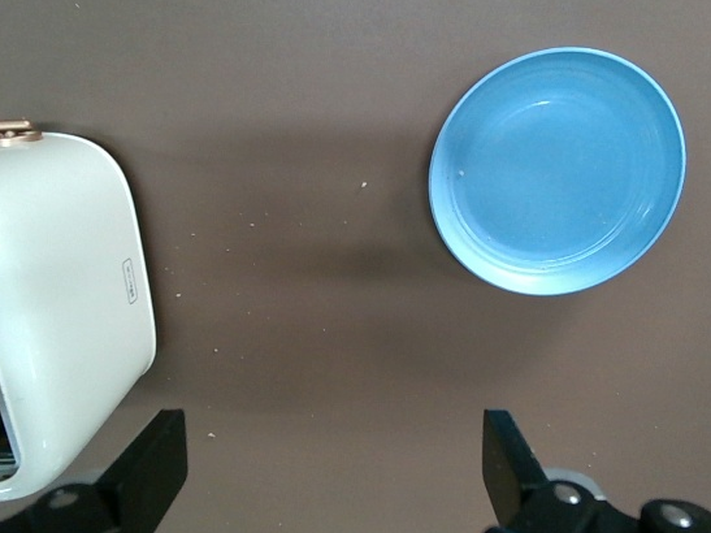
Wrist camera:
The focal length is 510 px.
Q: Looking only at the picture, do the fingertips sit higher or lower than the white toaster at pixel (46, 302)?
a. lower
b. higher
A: a
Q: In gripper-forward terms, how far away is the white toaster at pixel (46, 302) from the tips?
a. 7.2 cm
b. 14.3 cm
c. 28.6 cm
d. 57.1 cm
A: b
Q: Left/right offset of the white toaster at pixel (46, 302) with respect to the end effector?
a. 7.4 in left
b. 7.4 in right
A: a
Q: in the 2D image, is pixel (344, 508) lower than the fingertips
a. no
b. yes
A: b
